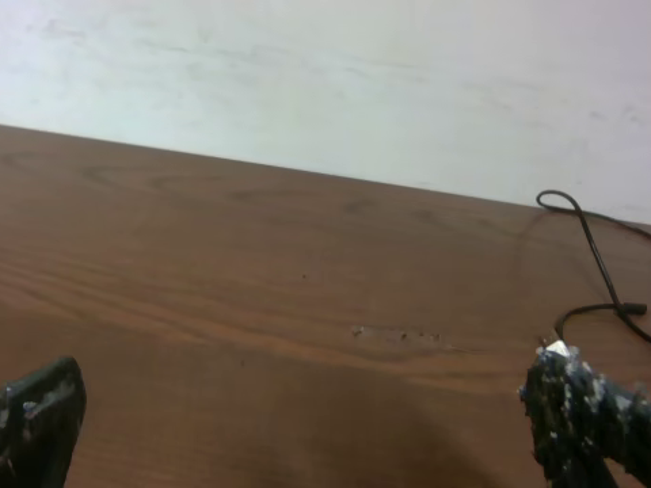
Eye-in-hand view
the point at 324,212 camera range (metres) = 0.519
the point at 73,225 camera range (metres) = 0.425
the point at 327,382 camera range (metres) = 0.308
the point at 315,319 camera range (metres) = 0.361
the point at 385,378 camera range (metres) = 0.319
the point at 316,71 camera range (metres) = 0.546
